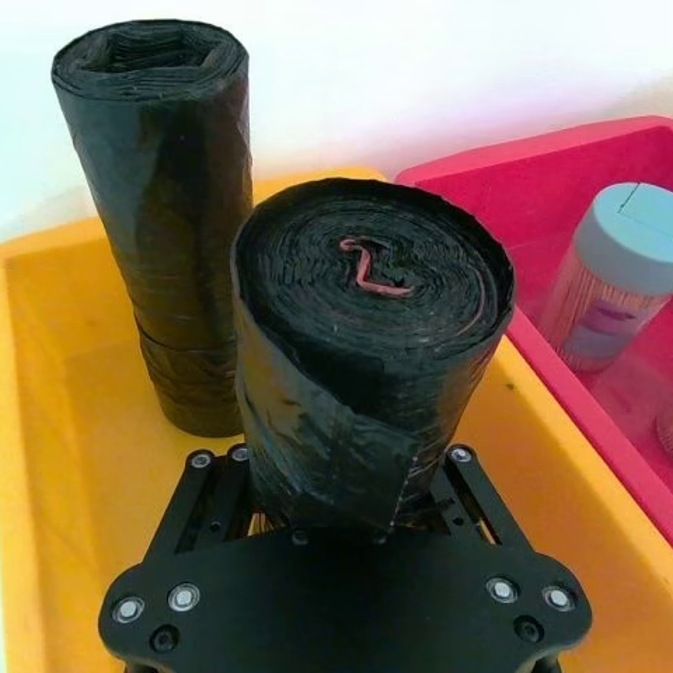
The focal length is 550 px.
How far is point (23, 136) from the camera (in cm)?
21.5
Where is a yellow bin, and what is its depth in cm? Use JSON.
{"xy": [89, 454], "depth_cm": 24.0}
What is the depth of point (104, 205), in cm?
15.2
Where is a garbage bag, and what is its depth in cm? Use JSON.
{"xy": [375, 288], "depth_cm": 9.3}
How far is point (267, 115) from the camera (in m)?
0.247
